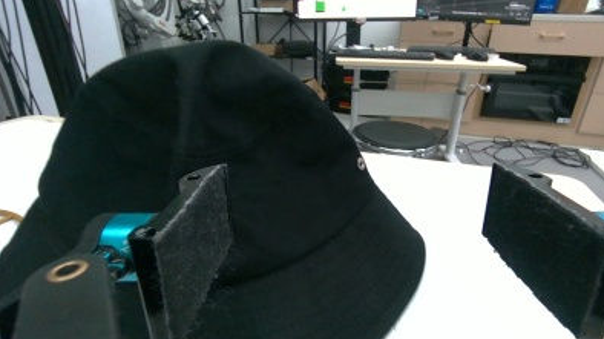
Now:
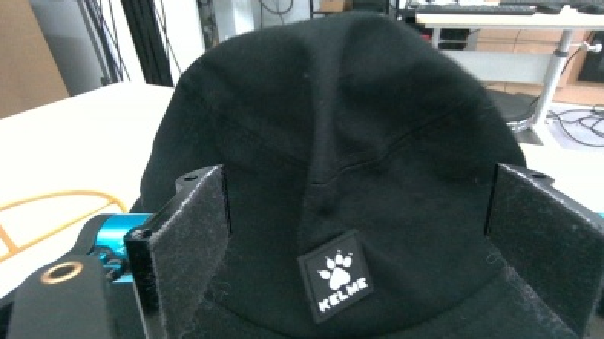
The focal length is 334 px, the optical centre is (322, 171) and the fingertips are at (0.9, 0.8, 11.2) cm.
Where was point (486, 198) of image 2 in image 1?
[330, 177]
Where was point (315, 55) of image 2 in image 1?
[181, 68]
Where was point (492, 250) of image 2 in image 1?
[335, 215]
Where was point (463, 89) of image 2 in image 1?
[300, 94]
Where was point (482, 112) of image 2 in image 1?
[315, 111]
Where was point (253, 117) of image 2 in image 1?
[143, 120]
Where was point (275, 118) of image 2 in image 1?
[159, 119]
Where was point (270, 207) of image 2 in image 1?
[157, 192]
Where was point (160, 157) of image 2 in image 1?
[60, 156]
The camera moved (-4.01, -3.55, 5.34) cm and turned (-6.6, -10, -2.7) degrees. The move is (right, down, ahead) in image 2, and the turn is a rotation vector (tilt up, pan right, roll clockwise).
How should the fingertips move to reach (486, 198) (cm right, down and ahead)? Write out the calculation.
In image 1: (330, 177)
Lens distortion: small
Without the rotation = (330, 177) rotated by (6.6, 10, 2.7) degrees = (390, 140)
Shift in x = 390 − 486 = -96 px
Pixels from centre = 390 − 322 = 68 px
Depth = (focal length × move right − pixels from centre × move ahead) ÷ shift = (334 × (-4.01) − 68 × 5.34) ÷ (-96) = (-1339.34 − 363.12) ÷ (-96) = -1702.46 ÷ (-96) = 17.7 cm
Right of the camera = (x − centre x) × depth ÷ focal length = (486 − 322) × 17.7 ÷ 334 = 8.7 cm
Down from the camera = (y − centre y) × depth ÷ focal length = (198 − 171) × 17.7 ÷ 334 = 1.4 cm
Offset = (right, down, depth) − fingertips = (8.7, 1.4, 17.7) − (0.9, 0.8, 11.2) = (7.8, 0.6, 6.5) cm
Between the fingers? no
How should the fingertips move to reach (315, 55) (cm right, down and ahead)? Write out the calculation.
In image 1: (181, 68)
Lens distortion: small
Without the rotation = (181, 68) rotated by (6.6, 10, 2.7) degrees = (247, 26)
Shift in x = 247 − 315 = -68 px
Pixels from centre = 247 − 322 = -75 px
Depth = (focal length × move right − pixels from centre × move ahead) ÷ shift = (334 × (-4.01) − (-75) × 5.34) ÷ (-68) = (-1339.34 − (-400.5)) ÷ (-68) = -938.84 ÷ (-68) = 13.8 cm
Right of the camera = (x − centre x) × depth ÷ focal length = (315 − 322) × 13.8 ÷ 334 = -0.3 cm
Down from the camera = (y − centre y) × depth ÷ focal length = (55 − 171) × 13.8 ÷ 334 = -4.8 cm
Offset = (right, down, depth) − fingertips = (-0.3, -4.8, 13.8) − (0.9, 0.8, 11.2) = (-1.2, -5.6, 2.6) cm
Between the fingers? no
